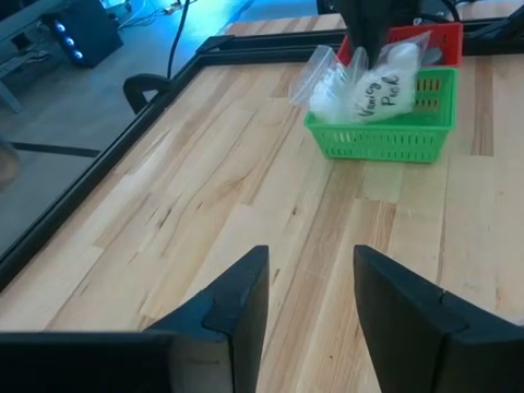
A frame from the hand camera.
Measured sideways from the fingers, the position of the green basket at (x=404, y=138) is 4 inches to the right.
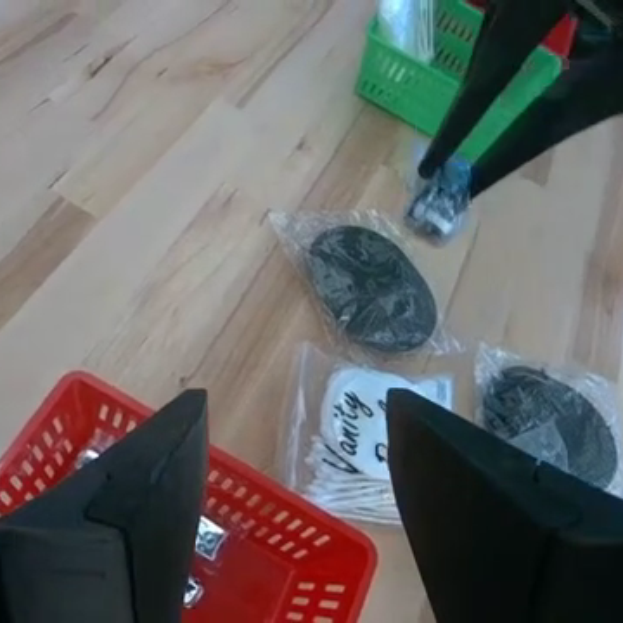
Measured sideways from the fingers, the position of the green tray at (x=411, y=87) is 4 inches to the right.
